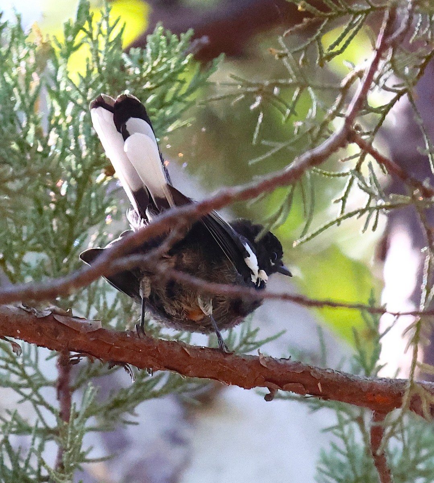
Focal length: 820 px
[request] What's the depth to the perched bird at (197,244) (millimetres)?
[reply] 349
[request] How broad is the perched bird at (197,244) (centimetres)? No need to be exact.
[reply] 5
